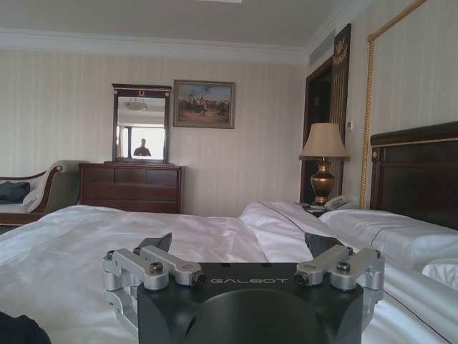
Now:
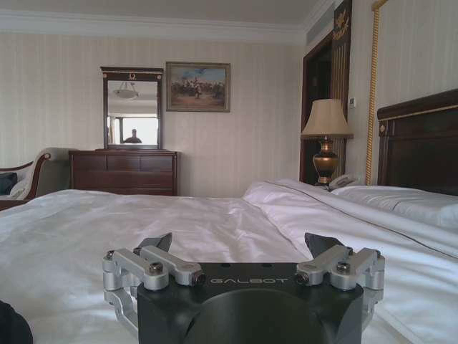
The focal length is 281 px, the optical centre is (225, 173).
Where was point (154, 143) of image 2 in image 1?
[160, 157]
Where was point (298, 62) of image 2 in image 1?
[301, 82]
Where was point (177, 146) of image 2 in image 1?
[182, 161]
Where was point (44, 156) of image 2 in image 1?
[55, 168]
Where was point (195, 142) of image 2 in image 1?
[200, 157]
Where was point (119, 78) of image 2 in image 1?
[129, 94]
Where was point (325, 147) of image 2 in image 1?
[322, 169]
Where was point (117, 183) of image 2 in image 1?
[123, 195]
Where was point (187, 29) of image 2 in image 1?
[195, 49]
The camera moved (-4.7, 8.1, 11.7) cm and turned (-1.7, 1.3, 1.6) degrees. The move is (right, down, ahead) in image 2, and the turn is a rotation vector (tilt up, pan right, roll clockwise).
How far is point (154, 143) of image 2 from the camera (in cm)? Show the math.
In image 1: (160, 157)
Lens distortion: small
Without the rotation = (160, 157) rotated by (1.7, -1.3, -1.6) degrees = (153, 150)
Parallax in y = 150 - 143 = 7 px, too small to triangulate
Depth: about 346.4 cm
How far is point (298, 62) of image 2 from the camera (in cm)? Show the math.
In image 1: (301, 82)
Lens distortion: small
Without the rotation = (301, 82) rotated by (1.7, -1.3, -1.6) degrees = (292, 71)
Parallax in y = 71 - 62 = 9 px, too small to triangulate
Depth: about 357.0 cm
